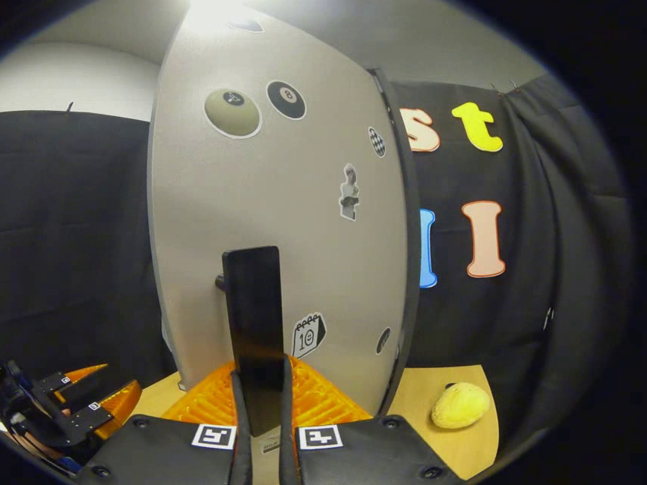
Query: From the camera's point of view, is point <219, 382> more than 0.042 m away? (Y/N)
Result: Y
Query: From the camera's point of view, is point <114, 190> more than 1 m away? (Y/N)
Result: N
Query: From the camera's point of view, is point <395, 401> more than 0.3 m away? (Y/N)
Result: Y
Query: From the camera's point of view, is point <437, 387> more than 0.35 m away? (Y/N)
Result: Y
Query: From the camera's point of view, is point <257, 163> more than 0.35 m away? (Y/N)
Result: N
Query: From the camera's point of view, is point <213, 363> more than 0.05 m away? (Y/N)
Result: Y
